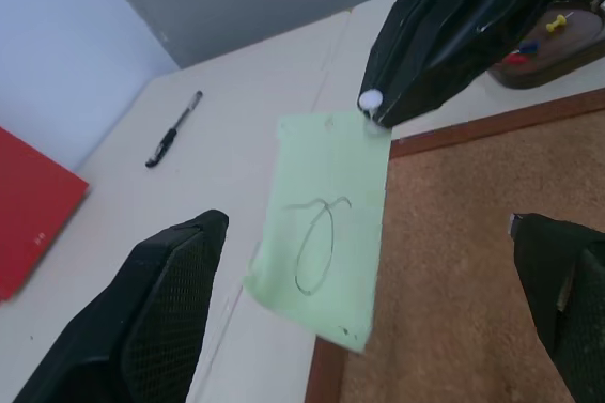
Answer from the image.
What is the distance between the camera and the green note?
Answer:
Maybe 13.7 centimeters.
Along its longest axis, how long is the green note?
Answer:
Estimated 6.9 centimeters.
